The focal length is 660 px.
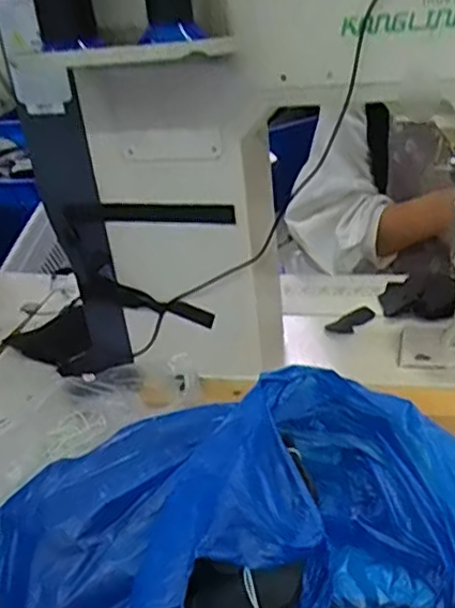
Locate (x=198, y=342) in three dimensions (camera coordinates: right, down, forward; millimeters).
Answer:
(-32, 45, 751)

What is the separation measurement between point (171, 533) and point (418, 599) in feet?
0.676

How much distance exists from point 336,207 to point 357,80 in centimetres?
44.0

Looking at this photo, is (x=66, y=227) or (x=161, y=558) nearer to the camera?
(x=161, y=558)

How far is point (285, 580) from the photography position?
487 millimetres

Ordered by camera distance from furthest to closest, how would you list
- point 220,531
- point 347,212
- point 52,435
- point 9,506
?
point 347,212 > point 52,435 > point 9,506 > point 220,531

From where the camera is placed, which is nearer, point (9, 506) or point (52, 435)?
point (9, 506)

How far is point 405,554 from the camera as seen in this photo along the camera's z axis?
530 millimetres

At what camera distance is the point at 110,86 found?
0.650 meters

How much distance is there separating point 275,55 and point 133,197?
20.1 centimetres

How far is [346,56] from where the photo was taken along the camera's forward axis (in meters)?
0.594

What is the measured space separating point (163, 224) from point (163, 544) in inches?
13.09

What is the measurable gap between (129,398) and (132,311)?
0.361 ft

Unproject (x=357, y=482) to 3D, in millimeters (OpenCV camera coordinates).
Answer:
(120, 165, 592)

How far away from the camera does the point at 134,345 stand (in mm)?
769

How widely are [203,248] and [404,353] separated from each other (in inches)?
10.10

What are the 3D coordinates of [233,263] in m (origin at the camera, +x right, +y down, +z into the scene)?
(0.008, -0.040, 0.699)

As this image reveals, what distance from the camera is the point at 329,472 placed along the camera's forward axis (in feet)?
2.010

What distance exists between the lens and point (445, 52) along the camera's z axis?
0.575 meters

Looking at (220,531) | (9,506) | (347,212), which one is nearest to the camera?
(220,531)

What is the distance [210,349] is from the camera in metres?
0.751

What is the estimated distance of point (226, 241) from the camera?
0.691 metres

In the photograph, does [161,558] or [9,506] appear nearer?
[161,558]
